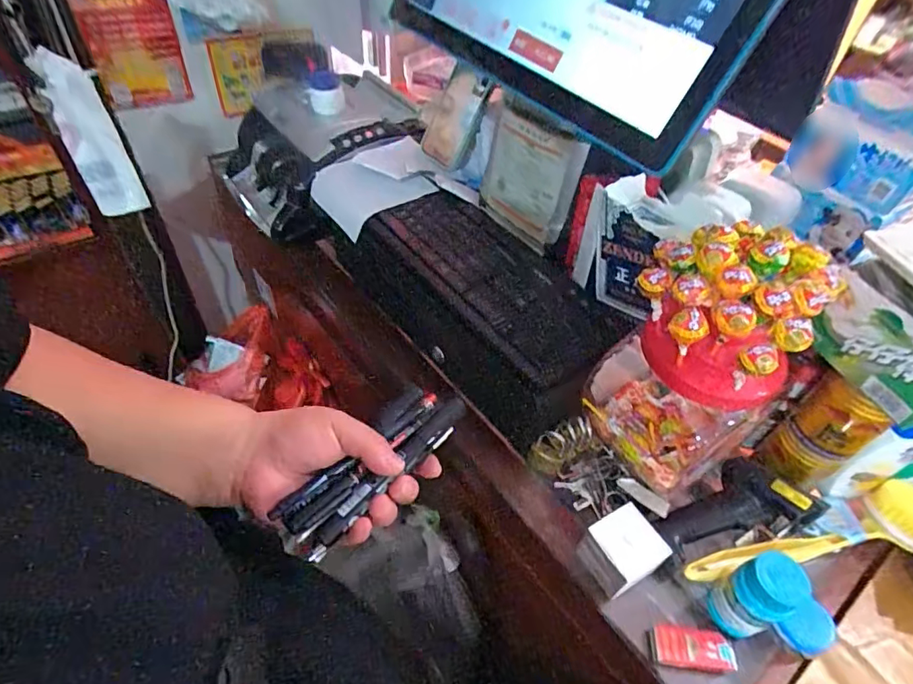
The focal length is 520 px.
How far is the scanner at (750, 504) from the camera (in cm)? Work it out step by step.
Edge pixels: (656, 530), (824, 501)
Real size ≈ 17.4 cm
Size in pixels = sqrt((824 - 656)^2 + (530 - 501)^2) = 170 px
Depth = focal length * real size / size in pixels = 520 * 17.4 / 170 = 53.2 cm
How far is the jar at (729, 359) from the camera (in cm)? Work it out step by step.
Edge pixels: (783, 228), (637, 478)
Real size ≈ 26.4 cm
Size in pixels = sqrt((783 - 637)^2 + (478 - 228)^2) = 290 px
Depth = focal length * real size / size in pixels = 520 * 26.4 / 290 = 47.3 cm
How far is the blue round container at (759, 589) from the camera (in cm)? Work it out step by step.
Edge pixels: (712, 622), (802, 566)
Real size ≈ 9.3 cm
Size in pixels = sqrt((802 - 712)^2 + (622 - 566)^2) = 106 px
Depth = focal length * real size / size in pixels = 520 * 9.3 / 106 = 45.6 cm
